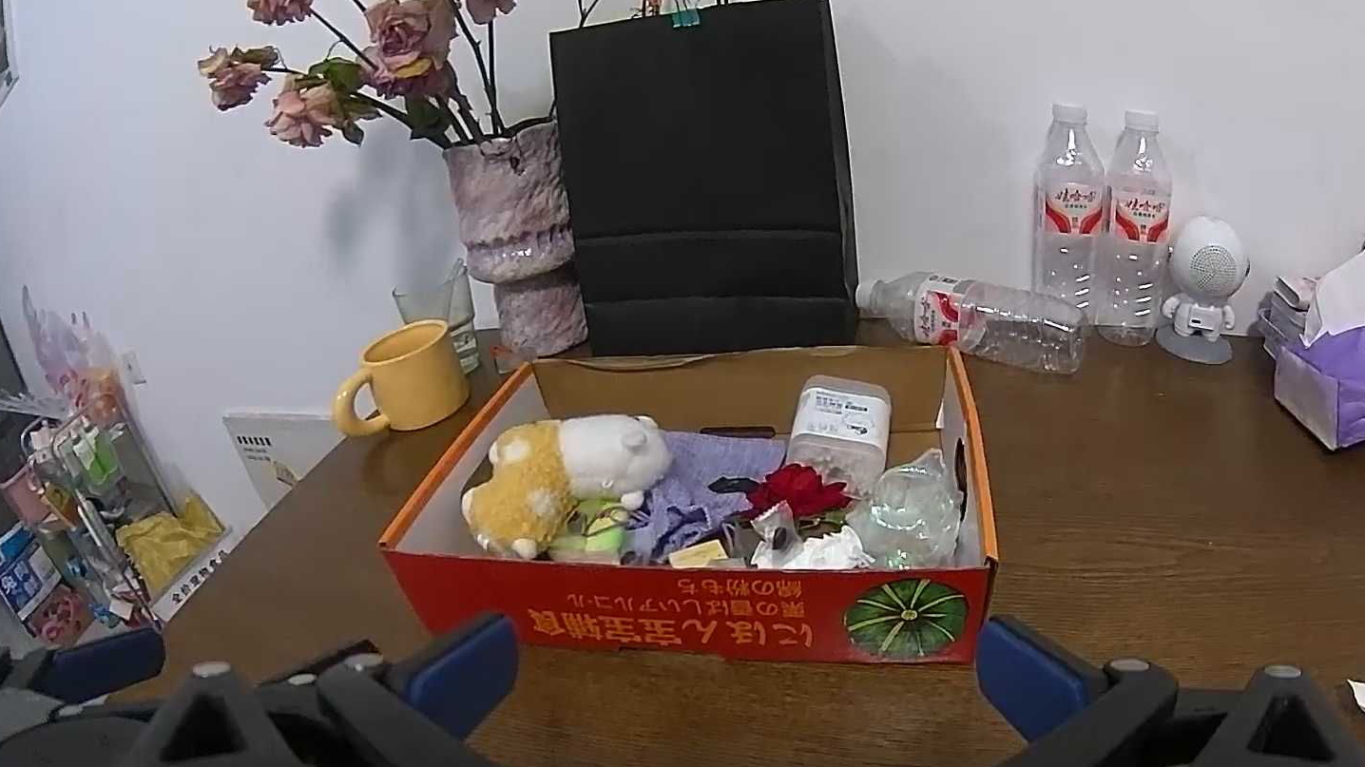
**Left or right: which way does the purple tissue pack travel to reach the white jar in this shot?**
Left.

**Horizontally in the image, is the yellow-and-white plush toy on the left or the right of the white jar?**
Left.

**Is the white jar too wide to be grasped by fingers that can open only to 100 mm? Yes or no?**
No.

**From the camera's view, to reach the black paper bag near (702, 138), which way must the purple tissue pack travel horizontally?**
Left.

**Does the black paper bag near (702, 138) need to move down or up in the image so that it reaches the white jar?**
Down.

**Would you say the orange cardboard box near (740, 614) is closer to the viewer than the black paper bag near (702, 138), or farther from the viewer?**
Closer.

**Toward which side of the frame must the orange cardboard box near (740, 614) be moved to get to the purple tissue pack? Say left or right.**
Right.

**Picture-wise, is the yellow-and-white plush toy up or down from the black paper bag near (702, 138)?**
Down.

